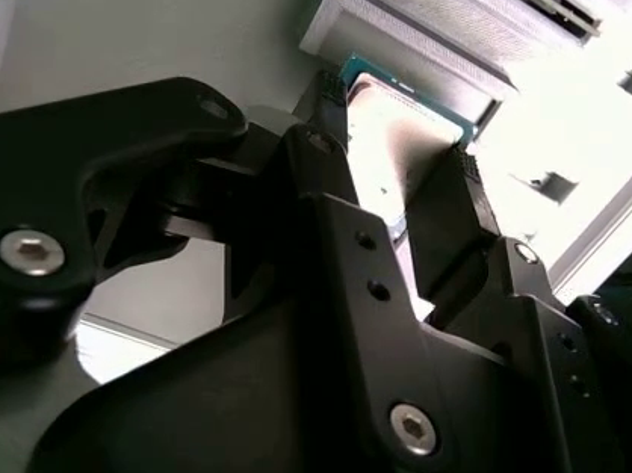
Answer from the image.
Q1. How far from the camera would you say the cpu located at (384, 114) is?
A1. 151 mm

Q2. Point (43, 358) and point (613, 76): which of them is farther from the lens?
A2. point (613, 76)

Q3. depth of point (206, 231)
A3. 113 mm

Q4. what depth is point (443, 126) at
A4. 153 mm

